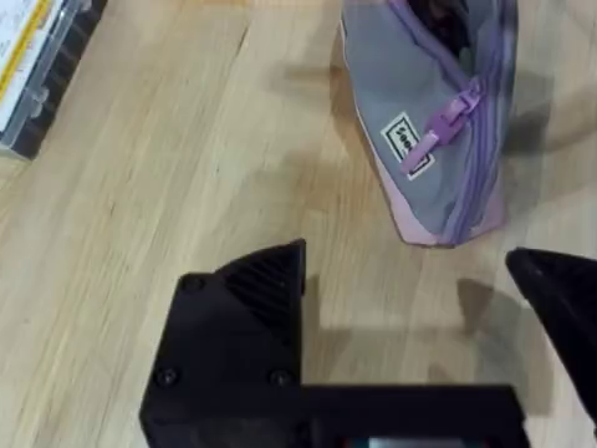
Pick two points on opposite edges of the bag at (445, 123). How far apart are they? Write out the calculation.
Real size ≈ 9.4 cm
Endpoints: (361, 123), (506, 123)
Apparent size = 506 − 361 = 145 px
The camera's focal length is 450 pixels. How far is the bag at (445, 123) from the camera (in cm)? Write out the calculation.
Distance = focal length × real size ÷ apparent size = 450 × 9.4 ÷ 145 = 29.2 cm
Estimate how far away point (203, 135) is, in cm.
36.4
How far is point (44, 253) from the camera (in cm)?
34.7
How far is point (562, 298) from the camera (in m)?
0.172
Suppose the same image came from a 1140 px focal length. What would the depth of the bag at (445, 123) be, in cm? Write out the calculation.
Distance = focal length × real size ÷ apparent size = 1140 × 9.4 ÷ 145 = 73.9 cm
